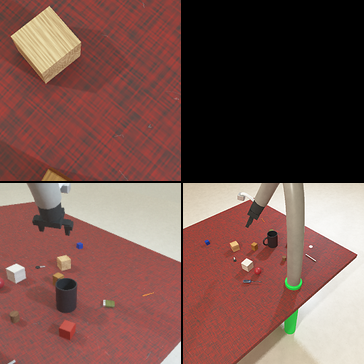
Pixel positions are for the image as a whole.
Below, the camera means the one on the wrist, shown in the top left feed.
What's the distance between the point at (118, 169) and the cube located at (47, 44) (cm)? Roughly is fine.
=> 13
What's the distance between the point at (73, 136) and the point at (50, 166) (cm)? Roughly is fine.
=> 3
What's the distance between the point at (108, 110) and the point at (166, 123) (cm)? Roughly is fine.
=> 5
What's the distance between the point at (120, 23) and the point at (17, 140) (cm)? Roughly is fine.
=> 15
